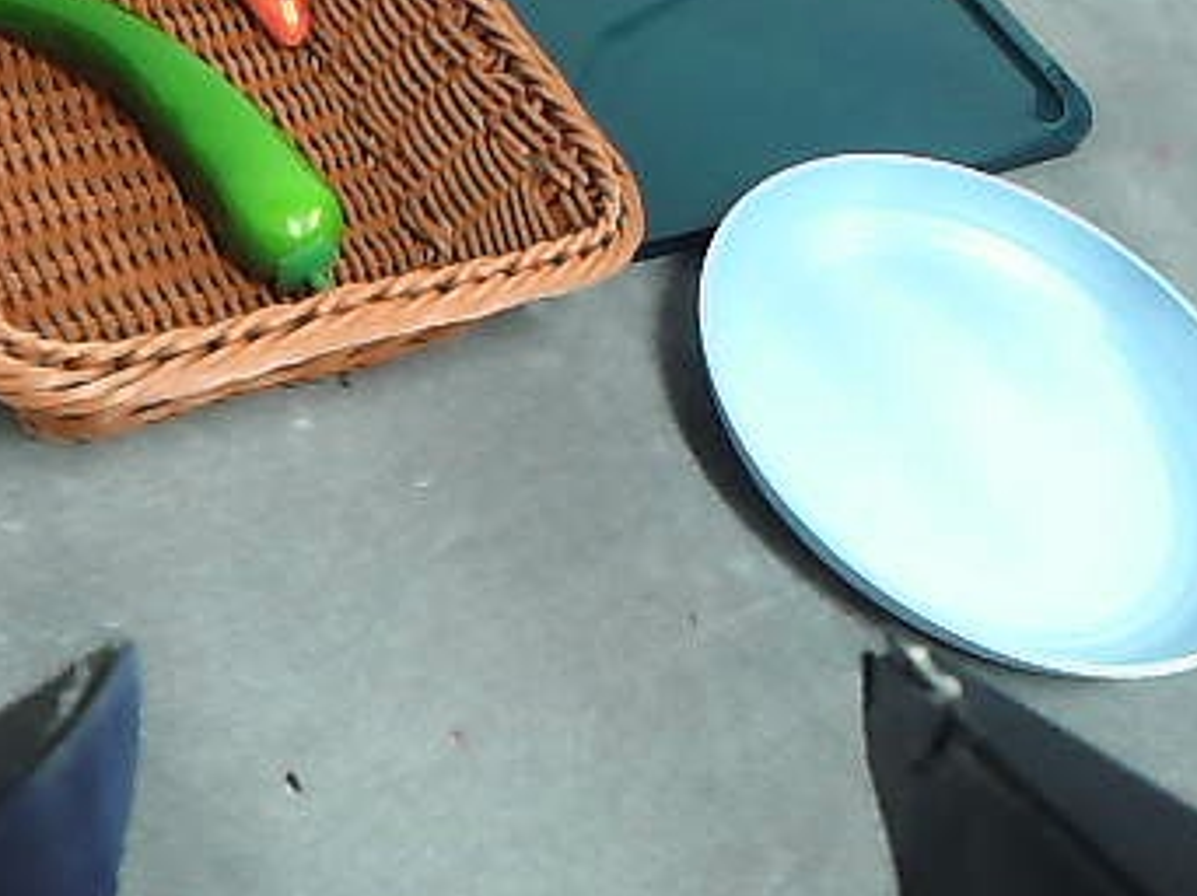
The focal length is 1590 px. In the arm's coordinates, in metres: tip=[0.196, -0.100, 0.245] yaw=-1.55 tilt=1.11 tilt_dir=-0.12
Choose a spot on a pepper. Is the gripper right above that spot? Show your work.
Pepper: at (197, 120)
Where the gripper would land: below the image
Offset right in the image ≈ -0.039 m
Offset up in the image ≈ 0.286 m
Image right, in the arm's axes = (cos(yaw), sin(yaw)) = (cos(-1.55), sin(-1.55)) = (0.021, -1.000)
Image up, in the arm's axes = (-sin(yaw), cos(yaw)) = (1.000, 0.021)
Move = offset right * image right + offset up * image up = -0.039 * (0.021, -1.000) + 0.286 * (1.000, 0.021) = (0.285, 0.045) m
New position = tip + move = (0.196, -0.100) + (0.285, 0.045) = (0.481, -0.055) m
Distance to move = sqrt(0.285^2 + 0.045^2) = 0.289 m
Lined up (within 0.02 m)? 0.289 >= 0.02, so no
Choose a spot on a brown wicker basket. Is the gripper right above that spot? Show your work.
Brown wicker basket: at (306, 316)
Where the gripper would land: below the image
Offset right in the image ≈ -0.005 m
Offset up in the image ≈ 0.202 m
Image right, in the arm's axes = (cos(yaw), sin(yaw)) = (cos(-1.55), sin(-1.55)) = (0.021, -1.000)
Image up, in the arm's axes = (-sin(yaw), cos(yaw)) = (1.000, 0.021)
Move = offset right * image right + offset up * image up = -0.005 * (0.021, -1.000) + 0.202 * (1.000, 0.021) = (0.202, 0.009) m
New position = tip + move = (0.196, -0.100) + (0.202, 0.009) = (0.398, -0.091) m
Distance to move = sqrt(0.202^2 + 0.009^2) = 0.202 m
Lined up (within 0.02 m)? 0.202 >= 0.02, so no
